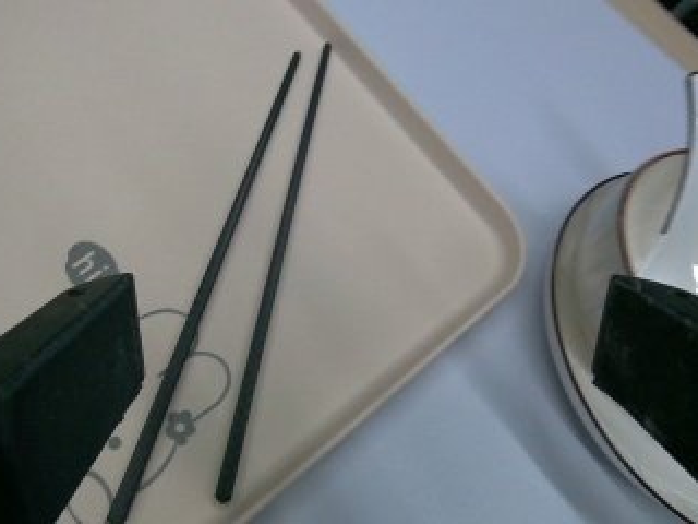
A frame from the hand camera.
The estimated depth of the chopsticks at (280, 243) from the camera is 21.7cm.
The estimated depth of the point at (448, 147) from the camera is 25.5cm.
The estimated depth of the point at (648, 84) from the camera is 34.5cm.
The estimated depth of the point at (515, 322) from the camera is 24.0cm.
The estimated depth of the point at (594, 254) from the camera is 19.7cm.
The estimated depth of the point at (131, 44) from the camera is 24.1cm.
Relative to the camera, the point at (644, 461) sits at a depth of 19.7cm.
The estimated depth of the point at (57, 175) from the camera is 20.5cm.
